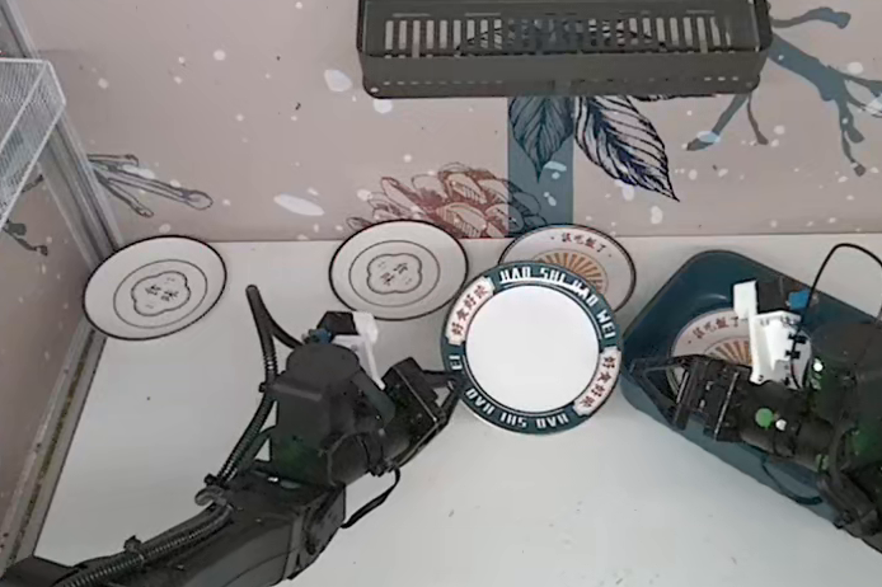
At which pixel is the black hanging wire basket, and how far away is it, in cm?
(697, 27), 95.2 cm
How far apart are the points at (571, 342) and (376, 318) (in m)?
0.32
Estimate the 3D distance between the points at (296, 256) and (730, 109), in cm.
58.2
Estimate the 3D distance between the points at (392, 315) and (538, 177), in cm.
26.3
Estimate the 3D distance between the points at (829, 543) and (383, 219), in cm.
67.7
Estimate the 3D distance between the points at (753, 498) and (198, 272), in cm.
74.0
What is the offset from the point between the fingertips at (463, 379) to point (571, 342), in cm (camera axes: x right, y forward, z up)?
10.6, 2.8, 3.5
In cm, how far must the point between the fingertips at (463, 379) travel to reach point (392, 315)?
28.1
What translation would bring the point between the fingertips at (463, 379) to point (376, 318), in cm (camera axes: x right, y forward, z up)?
-11.8, 25.3, 6.1
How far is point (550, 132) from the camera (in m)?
1.15
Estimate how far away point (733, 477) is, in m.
1.00
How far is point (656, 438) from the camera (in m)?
1.03
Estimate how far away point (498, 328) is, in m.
0.92
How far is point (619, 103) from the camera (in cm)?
112.4
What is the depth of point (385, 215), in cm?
123.0
